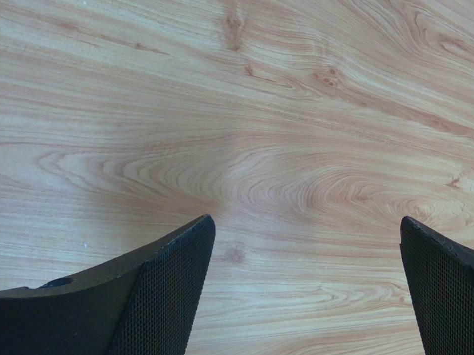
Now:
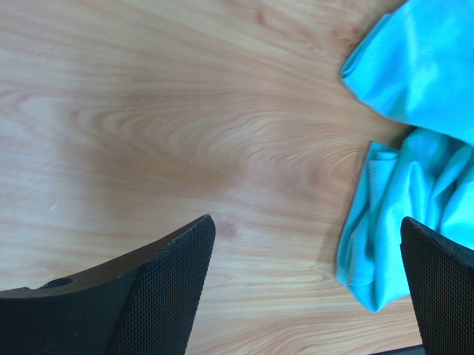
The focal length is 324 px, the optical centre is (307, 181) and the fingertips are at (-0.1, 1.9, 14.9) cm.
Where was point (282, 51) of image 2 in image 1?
[271, 96]
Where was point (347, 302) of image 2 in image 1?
[359, 320]
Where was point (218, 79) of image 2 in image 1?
[218, 125]
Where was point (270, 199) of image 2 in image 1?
[273, 225]
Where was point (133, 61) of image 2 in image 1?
[146, 117]
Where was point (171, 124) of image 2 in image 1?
[181, 166]
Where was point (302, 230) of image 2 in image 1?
[306, 252]
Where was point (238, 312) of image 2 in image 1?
[253, 334]
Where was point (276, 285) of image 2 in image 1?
[287, 307]
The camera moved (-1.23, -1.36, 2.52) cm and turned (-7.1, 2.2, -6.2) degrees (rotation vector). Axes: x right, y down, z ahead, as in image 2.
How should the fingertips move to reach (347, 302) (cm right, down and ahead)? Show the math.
Match in image 1: (359, 320)
Lens distortion: small
Corrected for the turn = (359, 320) rotated by (7.1, -2.2, 6.2) degrees = (332, 278)
Parallax in y = 278 - 302 = -24 px
Pixels from centre = 278 - 181 = 97 px
Depth = (focal length * move down - pixels from centre * move ahead) / parallax = (324 * (-1.36) - 97 * 2.52) / (-24) = (-440.64 - 244.44) / (-24) = -685.08 / (-24) = 28.5 cm
Right of the camera = (x - centre x) * depth / focal length = (347 - 307) * 28.5 / 324 = 3.5 cm
Down from the camera = (y - centre y) * depth / focal length = (302 - 181) * 28.5 / 324 = 10.6 cm
From the fingertips = (right, down, depth) - fingertips = (3.5, 10.6, 28.5) - (-0.1, 1.9, 14.9) = (3.6, 8.7, 13.6) cm
Between the fingers? no
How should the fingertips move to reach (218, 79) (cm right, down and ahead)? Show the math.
Match in image 1: (218, 125)
Lens distortion: small
Corrected for the turn = (218, 125) rotated by (7.1, -2.2, 6.2) degrees = (211, 71)
Parallax in y = 71 - 79 = -8 px, too small to triangulate
Depth by eye ≈ 20.0 cm
Right of the camera = (x - centre x) * depth / focal length = (218 - 307) * 20.0 / 324 = -5.5 cm
Down from the camera = (y - centre y) * depth / focal length = (79 - 181) * 20.0 / 324 = -6.3 cm
From the fingertips = (right, down, depth) - fingertips = (-5.5, -6.3, 20.0) - (-0.1, 1.9, 14.9) = (-5.4, -8.2, 5.1) cm
Between the fingers? no
